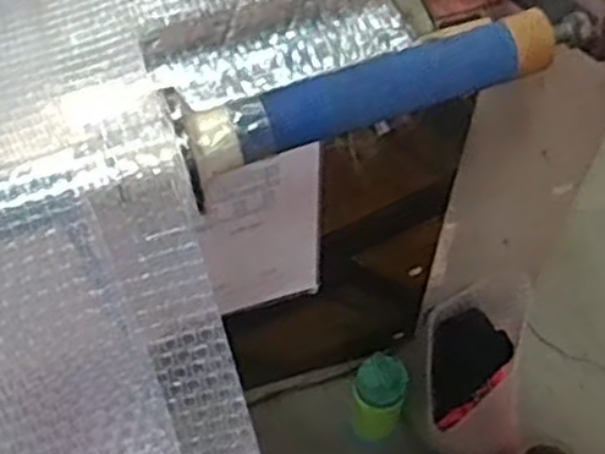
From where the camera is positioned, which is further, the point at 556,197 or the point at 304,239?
the point at 556,197

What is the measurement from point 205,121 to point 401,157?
305 millimetres

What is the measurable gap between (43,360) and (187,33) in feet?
0.926

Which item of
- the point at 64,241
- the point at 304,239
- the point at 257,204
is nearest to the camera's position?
the point at 64,241

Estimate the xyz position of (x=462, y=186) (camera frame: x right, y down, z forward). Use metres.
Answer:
(0.172, -0.042, 0.915)

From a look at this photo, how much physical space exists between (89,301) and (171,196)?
3.16 inches

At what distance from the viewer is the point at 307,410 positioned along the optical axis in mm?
1231

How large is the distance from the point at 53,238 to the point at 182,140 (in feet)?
0.311

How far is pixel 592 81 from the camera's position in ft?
2.600

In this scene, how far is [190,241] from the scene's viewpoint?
1.610 ft

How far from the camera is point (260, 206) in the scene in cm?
74.2

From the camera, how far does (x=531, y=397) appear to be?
1.323 m

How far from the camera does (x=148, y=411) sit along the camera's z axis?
0.508 meters

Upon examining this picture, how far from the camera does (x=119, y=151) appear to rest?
0.477 metres

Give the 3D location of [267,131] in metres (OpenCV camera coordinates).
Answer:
(-0.021, -0.055, 0.488)

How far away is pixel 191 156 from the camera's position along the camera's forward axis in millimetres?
464

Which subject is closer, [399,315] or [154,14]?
[154,14]

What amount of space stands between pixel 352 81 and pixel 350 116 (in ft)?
0.071

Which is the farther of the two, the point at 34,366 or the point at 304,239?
the point at 304,239

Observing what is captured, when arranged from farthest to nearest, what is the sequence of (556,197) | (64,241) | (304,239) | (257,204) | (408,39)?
(556,197), (304,239), (257,204), (408,39), (64,241)

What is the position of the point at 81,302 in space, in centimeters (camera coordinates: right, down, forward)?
(-13.2, 4.5, 48.3)

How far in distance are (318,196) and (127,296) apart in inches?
11.94

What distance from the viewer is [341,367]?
1.130m
